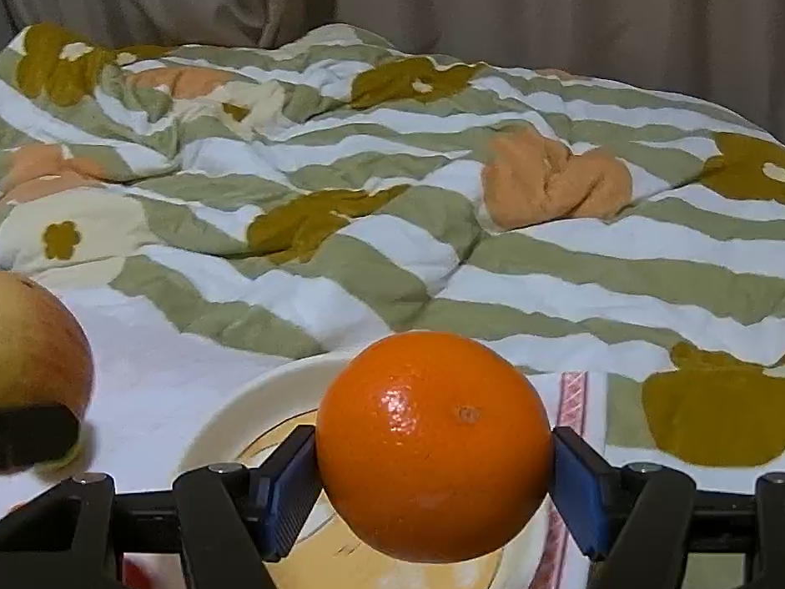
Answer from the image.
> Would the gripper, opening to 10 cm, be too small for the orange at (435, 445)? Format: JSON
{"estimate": false}
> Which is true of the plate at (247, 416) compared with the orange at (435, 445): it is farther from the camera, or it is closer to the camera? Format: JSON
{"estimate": "farther"}
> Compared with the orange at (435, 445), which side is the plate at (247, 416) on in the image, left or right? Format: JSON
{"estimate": "left"}
